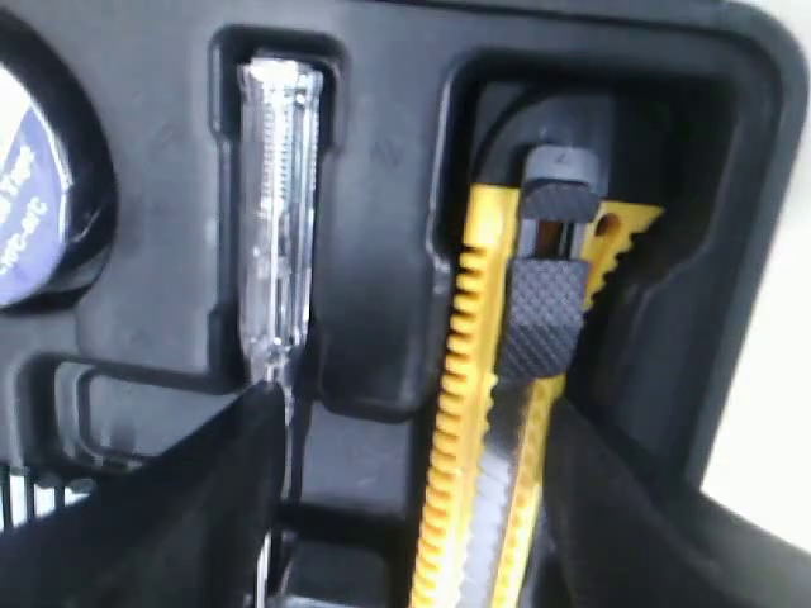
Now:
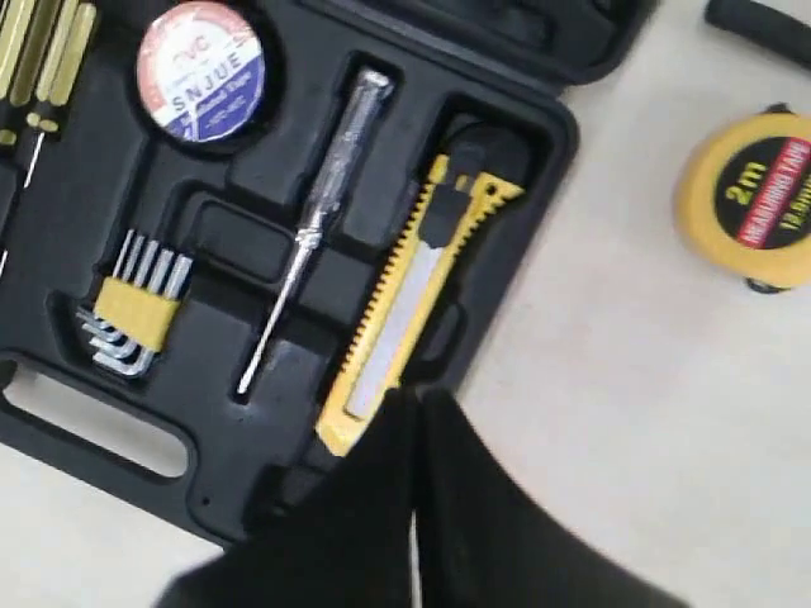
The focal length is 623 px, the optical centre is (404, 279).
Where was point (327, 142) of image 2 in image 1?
[234, 232]
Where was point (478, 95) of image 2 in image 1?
[528, 39]
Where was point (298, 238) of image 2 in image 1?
hidden
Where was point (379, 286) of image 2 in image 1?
[431, 454]
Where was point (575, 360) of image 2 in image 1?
out of view
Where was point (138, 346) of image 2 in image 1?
out of view
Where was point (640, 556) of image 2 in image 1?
out of view
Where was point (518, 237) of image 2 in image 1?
[699, 318]
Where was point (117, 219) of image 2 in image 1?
out of view
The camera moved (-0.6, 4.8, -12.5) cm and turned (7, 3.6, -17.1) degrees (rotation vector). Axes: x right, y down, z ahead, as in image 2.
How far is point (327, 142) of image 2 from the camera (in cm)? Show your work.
Match in image 1: (234, 232)
Lens distortion: small
Without the rotation = (234, 232) rotated by (-7, -3.6, 17.1) degrees = (203, 253)
Shift in x = 203 - 327 = -124 px
Pixels from centre = 203 - 404 = -201 px
Depth = (focal length * move right - pixels from centre * move ahead) / shift = (623 * (-0.6) - (-201) * (-12.5)) / (-124) = (-373.8 - 2512.5) / (-124) = -2886.3 / (-124) = 23.3 cm
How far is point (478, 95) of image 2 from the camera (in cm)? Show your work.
Match in image 1: (528, 39)
Lens distortion: small
Without the rotation = (528, 39) rotated by (-7, -3.6, 17.1) degrees = (536, 163)
Shift in y = 163 - 95 = 68 px
Pixels from centre = 163 - 279 = -116 px
Depth = (focal length * move down - pixels from centre * move ahead) / shift = (623 * 4.8 - (-116) * (-12.5)) / 68 = (2990.4 - 1450) / 68 = 1540.4 / 68 = 22.7 cm
